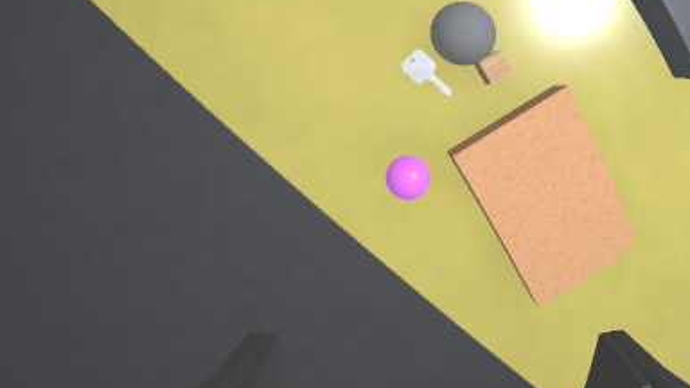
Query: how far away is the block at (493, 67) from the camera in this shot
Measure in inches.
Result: Somewhere near 13.0 inches.
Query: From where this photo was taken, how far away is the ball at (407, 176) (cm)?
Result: The ball at (407, 176) sits about 34.6 centimeters away.
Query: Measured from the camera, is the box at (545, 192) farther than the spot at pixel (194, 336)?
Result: No.
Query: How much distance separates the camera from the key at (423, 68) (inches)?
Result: It's roughly 14.0 inches from the lens.
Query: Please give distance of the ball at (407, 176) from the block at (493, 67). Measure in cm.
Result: About 12.4 centimeters apart.
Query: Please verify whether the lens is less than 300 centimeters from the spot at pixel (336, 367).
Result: Yes.
